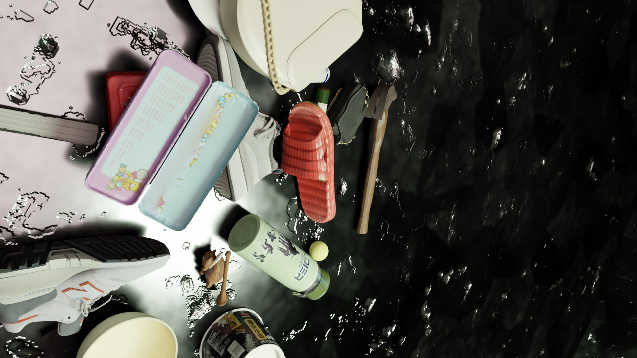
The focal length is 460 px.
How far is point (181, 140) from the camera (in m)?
0.59
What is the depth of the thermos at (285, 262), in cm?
86.3
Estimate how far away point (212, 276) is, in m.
0.78
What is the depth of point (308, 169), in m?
0.80
